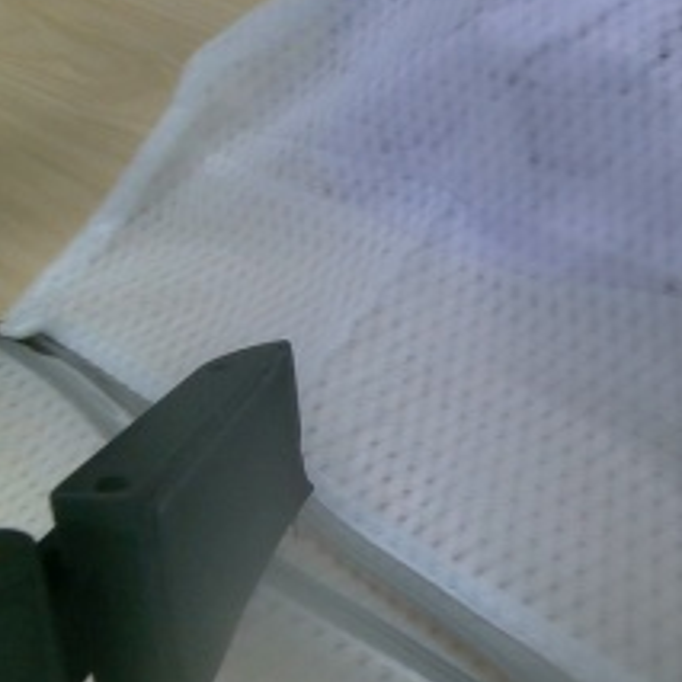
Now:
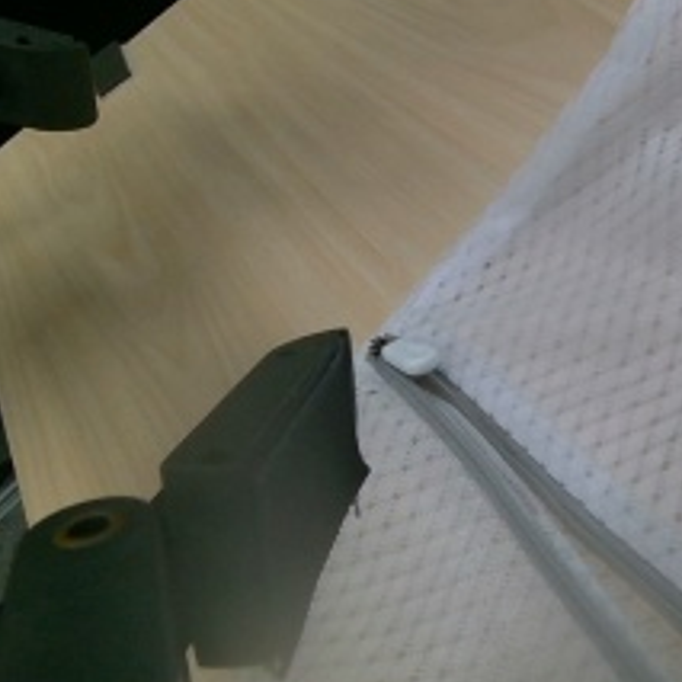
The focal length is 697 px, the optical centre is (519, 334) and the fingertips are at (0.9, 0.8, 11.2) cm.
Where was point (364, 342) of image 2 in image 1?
out of view
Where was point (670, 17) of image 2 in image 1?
[214, 74]
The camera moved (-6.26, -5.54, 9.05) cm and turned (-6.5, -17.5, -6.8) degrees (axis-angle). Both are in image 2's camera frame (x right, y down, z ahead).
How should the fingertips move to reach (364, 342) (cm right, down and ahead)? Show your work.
Match in image 1: out of view, so can't triangulate
Depth ~ 21.2 cm
Right of the camera = (x - centre x) * depth / focal length = (364 - 519) * 21.2 / 697 = -4.7 cm
Down from the camera = (y - centre y) * depth / focal length = (342 - 334) * 21.2 / 697 = 0.2 cm
Offset = (right, down, depth) - fingertips = (-4.7, 0.2, 21.2) - (0.9, 0.8, 11.2) = (-5.6, -0.6, 10.0) cm
Between the fingers? no
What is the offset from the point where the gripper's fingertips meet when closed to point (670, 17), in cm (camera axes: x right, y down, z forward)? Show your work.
Match in image 1: (214, 74)
Lens distortion: small
Without the rotation = (214, 74) rotated by (6.5, 17.5, 6.8) degrees = (471, -19)
Shift in x = 471 - 670 = -199 px
Pixels from centre = 471 - 519 = -48 px
Depth = (focal length * move right - pixels from centre * move ahead) / shift = (697 * (-6.26) - (-48) * 9.05) / (-199) = (-4363.22 - (-434.4)) / (-199) = -3928.82 / (-199) = 19.7 cm
Right of the camera = (x - centre x) * depth / focal length = (670 - 519) * 19.7 / 697 = 4.3 cm
Down from the camera = (y - centre y) * depth / focal length = (17 - 334) * 19.7 / 697 = -9.0 cm
Offset = (right, down, depth) - fingertips = (4.3, -9.0, 19.7) - (0.9, 0.8, 11.2) = (3.4, -9.8, 8.5) cm
Between the fingers? no
